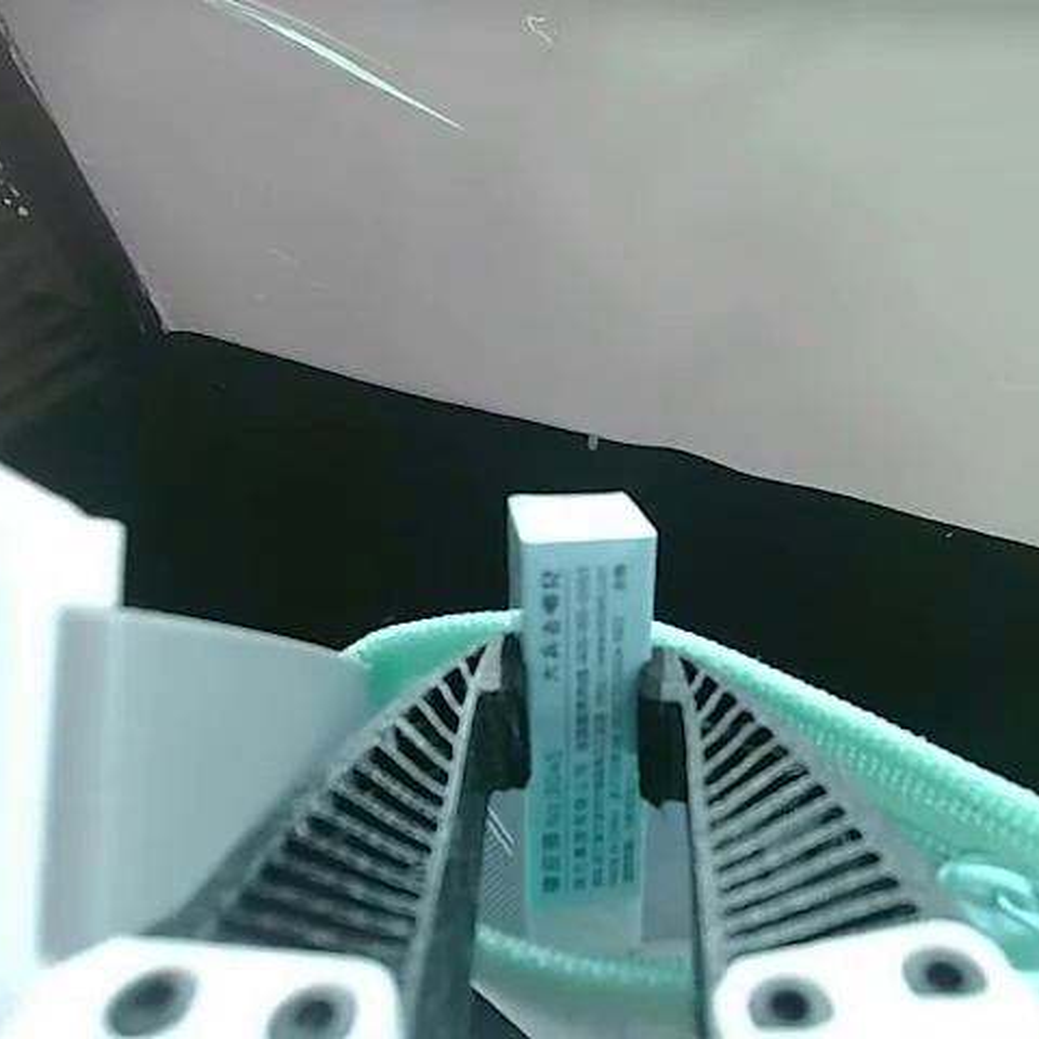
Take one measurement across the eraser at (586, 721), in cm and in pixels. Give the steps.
Real size ≈ 6.5 cm
Endpoints: (581, 495), (592, 947)
Size in pixels = √((592 - 581)² + (947 - 495)²) = 452 px
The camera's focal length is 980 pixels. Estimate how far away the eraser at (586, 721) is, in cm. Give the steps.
Depth = focal length · real size / size in pixels = 980 · 6.5 / 452 = 14.1 cm
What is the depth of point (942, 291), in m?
0.35
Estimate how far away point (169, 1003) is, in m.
0.07
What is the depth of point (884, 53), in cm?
30.3
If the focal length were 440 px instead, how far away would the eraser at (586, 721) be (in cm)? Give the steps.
Depth = focal length · real size / size in pixels = 440 · 6.5 / 452 = 6.3 cm
